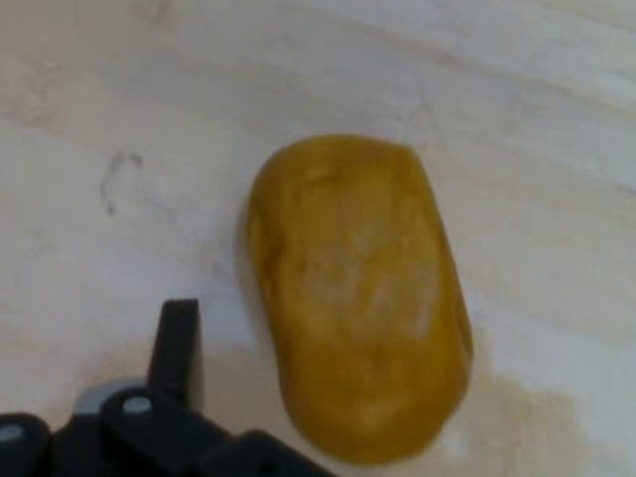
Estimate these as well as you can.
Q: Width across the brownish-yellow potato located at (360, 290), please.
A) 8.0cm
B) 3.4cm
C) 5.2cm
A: C) 5.2cm
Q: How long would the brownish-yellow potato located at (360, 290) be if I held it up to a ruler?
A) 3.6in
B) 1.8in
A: A) 3.6in
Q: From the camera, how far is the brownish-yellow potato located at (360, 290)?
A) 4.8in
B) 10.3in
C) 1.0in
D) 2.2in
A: B) 10.3in
